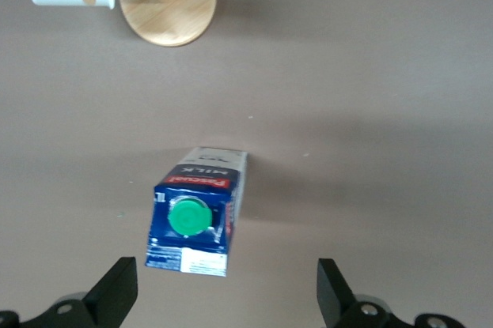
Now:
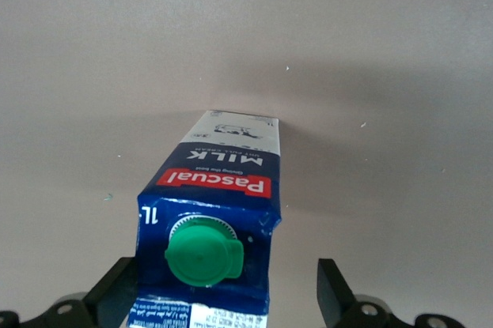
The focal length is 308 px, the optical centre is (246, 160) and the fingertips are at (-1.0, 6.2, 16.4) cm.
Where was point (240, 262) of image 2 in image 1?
[209, 221]
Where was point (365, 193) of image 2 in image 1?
[312, 205]
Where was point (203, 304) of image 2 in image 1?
[189, 248]
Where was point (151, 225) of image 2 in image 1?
[161, 203]
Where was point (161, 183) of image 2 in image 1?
[167, 181]
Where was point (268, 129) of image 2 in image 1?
[236, 157]
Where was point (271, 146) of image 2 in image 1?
[235, 166]
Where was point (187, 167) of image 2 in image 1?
[181, 175]
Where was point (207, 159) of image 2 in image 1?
[193, 171]
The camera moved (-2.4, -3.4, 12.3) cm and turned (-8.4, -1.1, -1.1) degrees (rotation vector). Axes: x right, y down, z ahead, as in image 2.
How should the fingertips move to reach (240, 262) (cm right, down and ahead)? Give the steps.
Same point in image 1: (209, 221)
Lens distortion: small
Corrected for the turn = (209, 221) rotated by (8.4, 1.1, 1.1) degrees = (215, 174)
Shift in y = 174 − 262 = -88 px
Pixels from centre = 174 − 160 = 14 px
Depth = (focal length × move down − pixels from centre × move ahead) ÷ shift = (308 × (-3.4) − 14 × 12.3) ÷ (-88) = (-1047.2 − 172.2) ÷ (-88) = -1219.4 ÷ (-88) = 13.9 cm
Right of the camera = (x − centre x) × depth ÷ focal length = (240 − 246) × 13.9 ÷ 308 = -0.3 cm
Down from the camera = (y − centre y) × depth ÷ focal length = (262 − 160) × 13.9 ÷ 308 = 4.6 cm
From the fingertips = (right, down, depth) − fingertips = (-0.3, 4.6, 13.9) − (-1.0, 6.2, 16.4) = (0.7, -1.6, -2.5) cm
Between the fingers? maybe
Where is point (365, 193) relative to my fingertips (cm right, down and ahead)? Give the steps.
Same point in image 1: (312, 205)
Lens distortion: small
Corrected for the turn = (312, 205) rotated by (8.4, 1.1, 1.1) degrees = (317, 161)
Shift in x = 317 − 365 = -48 px
Pixels from centre = 317 − 246 = 71 px
Depth = (focal length × move right − pixels from centre × move ahead) ÷ shift = (308 × (-2.4) − 71 × 12.3) ÷ (-48) = (-739.2 − 873.3) ÷ (-48) = -1612.5 ÷ (-48) = 33.6 cm
Right of the camera = (x − centre x) × depth ÷ focal length = (365 − 246) × 33.6 ÷ 308 = 13.0 cm
Down from the camera = (y − centre y) × depth ÷ focal length = (193 − 160) × 33.6 ÷ 308 = 3.6 cm
From the fingertips = (right, down, depth) − fingertips = (13.0, 3.6, 33.6) − (-1.0, 6.2, 16.4) = (14.0, -2.6, 17.2) cm
Between the fingers? no
